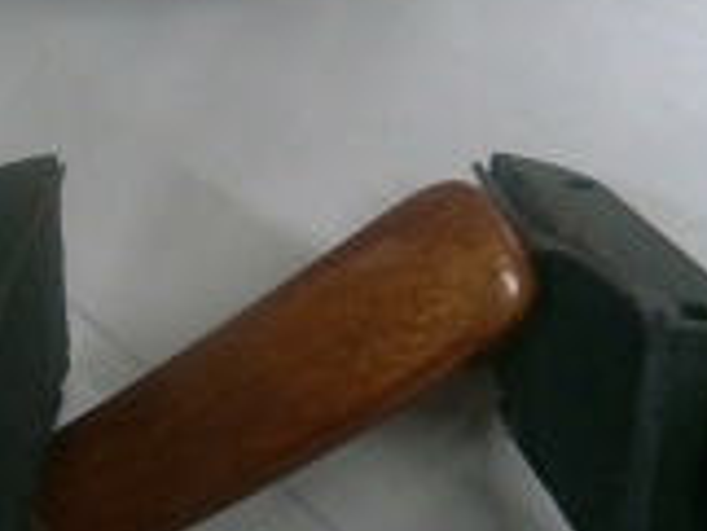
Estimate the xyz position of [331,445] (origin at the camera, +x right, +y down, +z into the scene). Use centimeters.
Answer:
(-0.2, 1.5, 8.5)

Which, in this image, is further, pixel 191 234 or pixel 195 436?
pixel 191 234

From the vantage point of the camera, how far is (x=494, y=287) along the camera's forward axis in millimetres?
83

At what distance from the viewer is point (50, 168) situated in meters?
0.092

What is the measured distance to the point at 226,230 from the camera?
0.115 metres

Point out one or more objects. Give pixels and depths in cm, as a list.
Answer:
- handle (226, 388): 8.2 cm

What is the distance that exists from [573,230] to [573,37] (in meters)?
0.049

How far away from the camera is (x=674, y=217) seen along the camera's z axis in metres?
0.119

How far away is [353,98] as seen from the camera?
120mm

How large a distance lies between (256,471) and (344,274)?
0.071ft

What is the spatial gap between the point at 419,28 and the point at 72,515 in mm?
74

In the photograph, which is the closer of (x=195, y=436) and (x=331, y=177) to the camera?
(x=195, y=436)

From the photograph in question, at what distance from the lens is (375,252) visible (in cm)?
8.4

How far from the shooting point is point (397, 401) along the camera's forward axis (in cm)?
8.3

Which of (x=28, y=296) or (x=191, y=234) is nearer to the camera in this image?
(x=28, y=296)

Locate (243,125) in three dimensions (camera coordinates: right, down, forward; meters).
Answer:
(-0.014, -0.018, 0.119)

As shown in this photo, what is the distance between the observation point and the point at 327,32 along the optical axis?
4.83 inches
